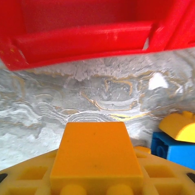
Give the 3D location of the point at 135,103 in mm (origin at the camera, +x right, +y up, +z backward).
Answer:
(39, -7, -166)

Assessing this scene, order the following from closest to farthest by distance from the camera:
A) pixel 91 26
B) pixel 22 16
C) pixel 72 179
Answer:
pixel 72 179 → pixel 91 26 → pixel 22 16

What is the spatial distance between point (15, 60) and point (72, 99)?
0.064 m

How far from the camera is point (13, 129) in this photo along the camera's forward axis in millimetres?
152

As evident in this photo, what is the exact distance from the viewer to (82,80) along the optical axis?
153mm

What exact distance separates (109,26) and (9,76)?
100 mm

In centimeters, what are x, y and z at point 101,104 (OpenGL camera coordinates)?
(0.3, -0.7, -16.0)

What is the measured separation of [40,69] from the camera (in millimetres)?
145

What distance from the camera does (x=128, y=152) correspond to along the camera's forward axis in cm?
6.7

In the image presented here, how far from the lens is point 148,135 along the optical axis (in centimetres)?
17.5

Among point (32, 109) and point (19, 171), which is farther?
point (32, 109)

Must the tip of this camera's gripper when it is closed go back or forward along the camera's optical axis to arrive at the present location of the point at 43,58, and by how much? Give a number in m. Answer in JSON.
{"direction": "forward", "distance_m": 0.019}

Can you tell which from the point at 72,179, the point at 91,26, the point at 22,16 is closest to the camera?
the point at 72,179

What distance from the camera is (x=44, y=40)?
10.1cm

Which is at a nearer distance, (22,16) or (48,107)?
(22,16)

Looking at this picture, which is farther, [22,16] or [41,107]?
[41,107]

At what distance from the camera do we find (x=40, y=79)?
147mm

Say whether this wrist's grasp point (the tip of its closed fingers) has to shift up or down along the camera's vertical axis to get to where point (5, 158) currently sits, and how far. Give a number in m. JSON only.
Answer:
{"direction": "down", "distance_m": 0.026}

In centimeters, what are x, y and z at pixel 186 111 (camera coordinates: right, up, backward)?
(9.4, -1.4, -17.0)

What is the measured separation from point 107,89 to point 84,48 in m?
0.057

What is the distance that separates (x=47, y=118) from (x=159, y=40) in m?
0.119

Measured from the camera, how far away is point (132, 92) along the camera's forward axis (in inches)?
6.42

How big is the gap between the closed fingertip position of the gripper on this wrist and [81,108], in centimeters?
7.1

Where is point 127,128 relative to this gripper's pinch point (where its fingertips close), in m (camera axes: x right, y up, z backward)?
(0.033, 0.002, -0.077)

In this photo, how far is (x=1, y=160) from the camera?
0.156 m

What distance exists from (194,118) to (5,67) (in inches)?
7.16

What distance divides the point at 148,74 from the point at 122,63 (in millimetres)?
30
